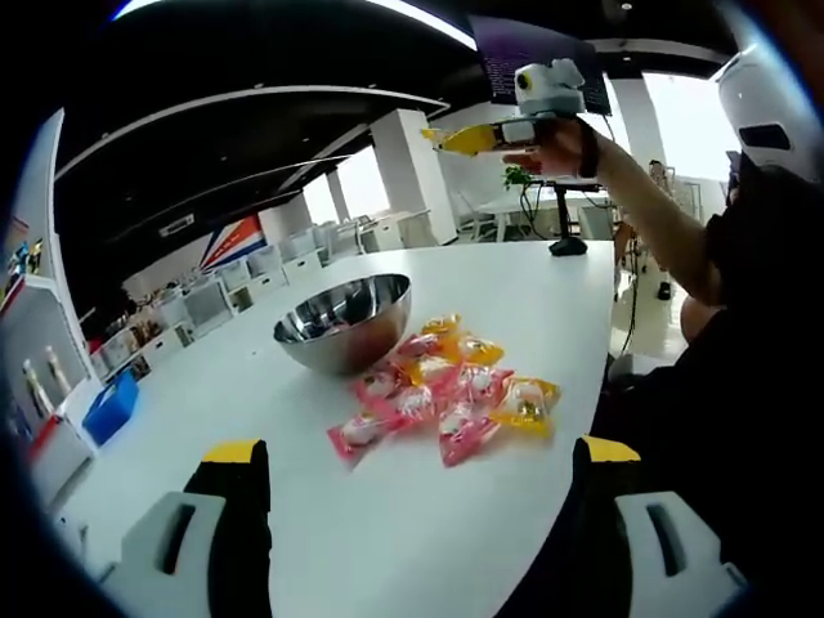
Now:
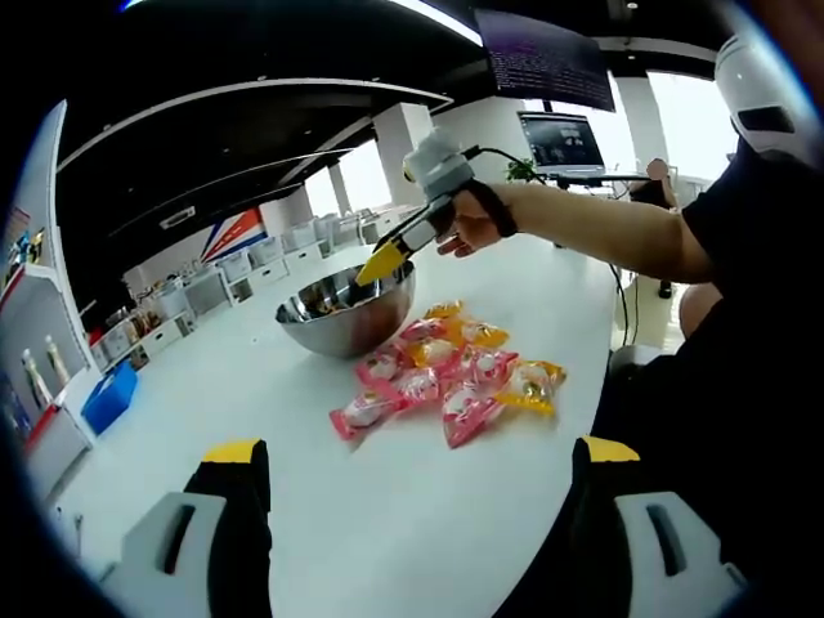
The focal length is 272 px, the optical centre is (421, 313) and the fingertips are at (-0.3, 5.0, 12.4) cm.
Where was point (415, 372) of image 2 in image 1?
[411, 391]
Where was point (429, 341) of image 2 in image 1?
[425, 358]
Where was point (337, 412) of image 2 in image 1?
[336, 430]
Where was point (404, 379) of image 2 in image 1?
[401, 397]
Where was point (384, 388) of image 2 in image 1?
[381, 406]
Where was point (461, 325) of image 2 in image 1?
[457, 341]
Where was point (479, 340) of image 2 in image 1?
[475, 357]
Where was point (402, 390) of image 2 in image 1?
[399, 409]
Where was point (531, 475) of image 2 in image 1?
[524, 494]
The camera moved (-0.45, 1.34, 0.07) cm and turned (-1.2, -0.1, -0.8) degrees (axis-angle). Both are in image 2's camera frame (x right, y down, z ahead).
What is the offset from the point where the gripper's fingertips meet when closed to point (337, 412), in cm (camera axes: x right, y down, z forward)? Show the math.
Match in image 1: (336, 430)
Lens distortion: too large to triangulate
Estimated depth ~ 24.6 cm
Right of the camera ~ -8.2 cm
Down from the camera ~ 9.7 cm
Offset = (right, down, depth) - fingertips = (-8.2, 9.7, 24.6) - (-0.3, 5.0, 12.4) = (-7.9, 4.7, 12.2) cm
Would the fingertips close on that exact spot? no
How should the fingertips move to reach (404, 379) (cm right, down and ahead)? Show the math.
Match in image 1: (401, 397)
Lens distortion: too large to triangulate
Estimated depth ~ 25.8 cm
Right of the camera = (x - centre x) * depth / focal length = (404 - 421) * 25.8 / 272 = -1.6 cm
Down from the camera = (y - centre y) * depth / focal length = (379 - 313) * 25.8 / 272 = 6.3 cm
Offset = (right, down, depth) - fingertips = (-1.6, 6.3, 25.8) - (-0.3, 5.0, 12.4) = (-1.3, 1.3, 13.4) cm
Would the fingertips close on that exact spot? no
